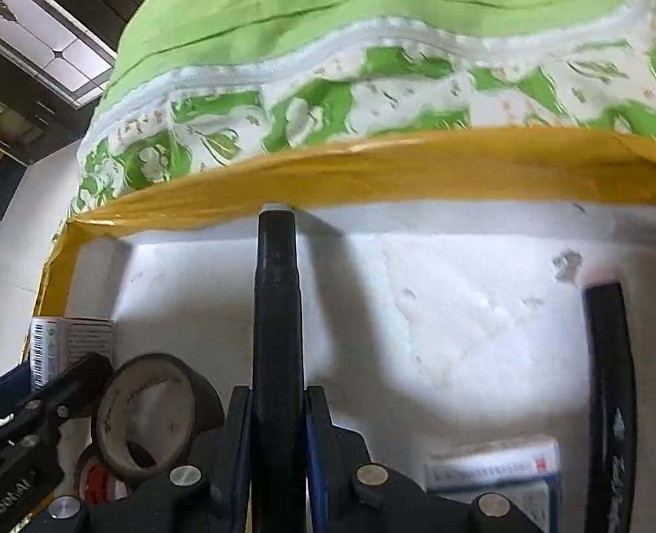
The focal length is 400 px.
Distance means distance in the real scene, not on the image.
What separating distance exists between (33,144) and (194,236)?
2.353 meters

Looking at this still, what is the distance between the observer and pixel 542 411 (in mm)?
104

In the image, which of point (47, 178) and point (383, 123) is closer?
point (383, 123)

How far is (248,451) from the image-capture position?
8.7 centimetres

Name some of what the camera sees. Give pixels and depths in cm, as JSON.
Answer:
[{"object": "white-blue box", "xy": [493, 473], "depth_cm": 7.8}, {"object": "black marker pen", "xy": [278, 351], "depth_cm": 10.5}]

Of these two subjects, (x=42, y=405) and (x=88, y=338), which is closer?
(x=42, y=405)

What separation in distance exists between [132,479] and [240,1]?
22.5cm

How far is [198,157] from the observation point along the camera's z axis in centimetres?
19.2

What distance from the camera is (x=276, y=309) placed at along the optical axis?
0.110 m

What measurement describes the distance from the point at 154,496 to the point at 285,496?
1.65 inches

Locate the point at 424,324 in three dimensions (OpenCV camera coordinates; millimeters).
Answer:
(33, 19, 132)

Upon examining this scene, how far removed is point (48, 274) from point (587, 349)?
249 millimetres

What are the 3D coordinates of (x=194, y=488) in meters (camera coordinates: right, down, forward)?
(-0.025, 0.044, 0.066)

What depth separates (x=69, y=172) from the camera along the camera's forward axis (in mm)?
1531

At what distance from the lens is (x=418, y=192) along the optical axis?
0.120 metres

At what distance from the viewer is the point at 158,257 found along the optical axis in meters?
0.202

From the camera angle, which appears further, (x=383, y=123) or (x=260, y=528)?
(x=383, y=123)

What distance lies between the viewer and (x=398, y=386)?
0.422 feet
